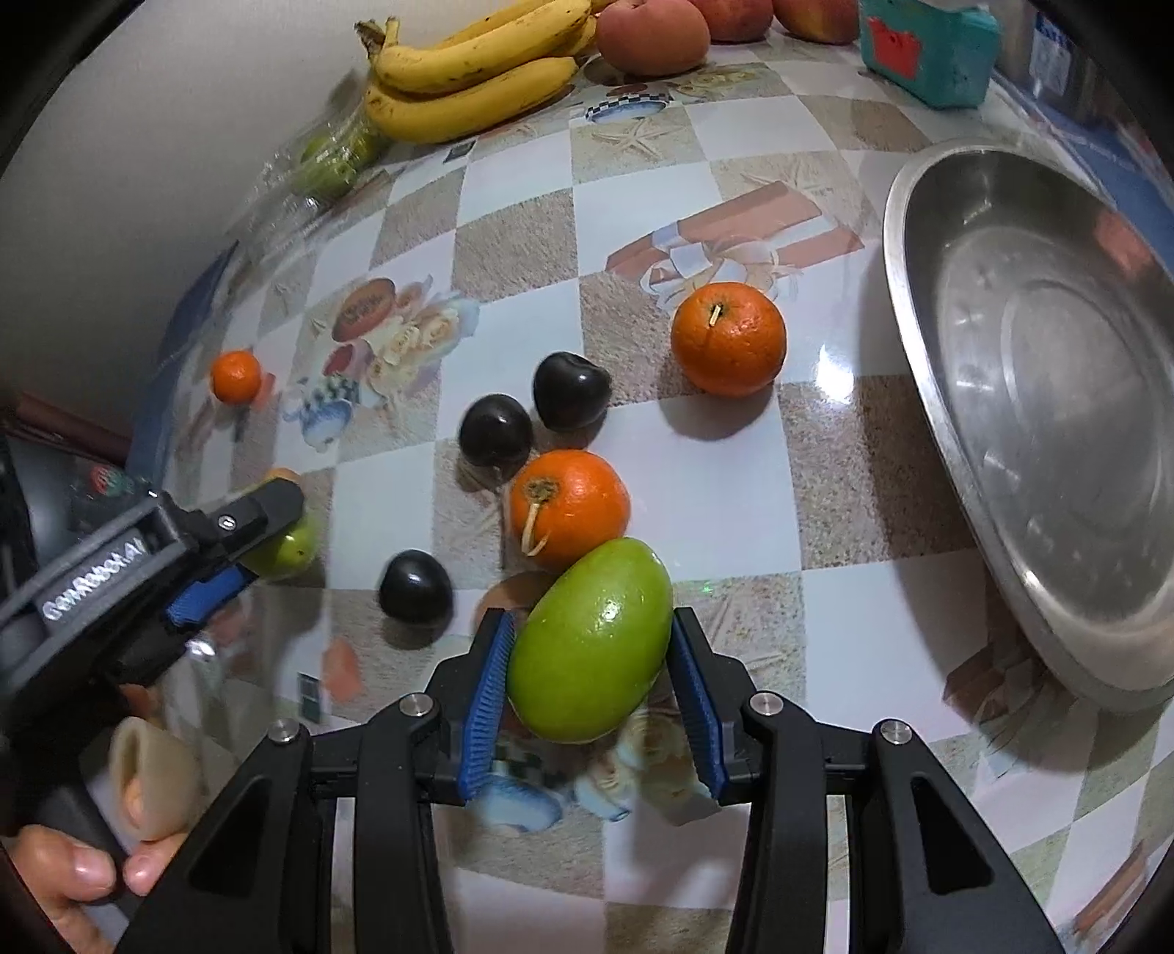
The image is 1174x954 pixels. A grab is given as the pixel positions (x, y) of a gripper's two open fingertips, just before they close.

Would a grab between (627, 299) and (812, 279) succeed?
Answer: No

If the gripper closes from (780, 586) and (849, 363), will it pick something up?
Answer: No

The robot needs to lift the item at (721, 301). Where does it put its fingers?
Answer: [[645, 360], [814, 352]]

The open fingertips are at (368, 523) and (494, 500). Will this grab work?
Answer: No

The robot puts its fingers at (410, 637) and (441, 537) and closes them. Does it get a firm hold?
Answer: Yes

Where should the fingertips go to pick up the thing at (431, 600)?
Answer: [[431, 525], [431, 655]]

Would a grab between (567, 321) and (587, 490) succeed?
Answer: Yes

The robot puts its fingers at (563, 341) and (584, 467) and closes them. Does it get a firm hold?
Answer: Yes

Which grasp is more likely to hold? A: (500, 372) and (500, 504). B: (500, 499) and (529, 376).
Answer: A

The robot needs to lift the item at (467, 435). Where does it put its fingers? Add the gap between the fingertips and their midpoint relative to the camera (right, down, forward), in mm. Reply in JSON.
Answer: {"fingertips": [[487, 496], [514, 376]], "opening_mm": 47, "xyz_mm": [-31, -26, 162]}

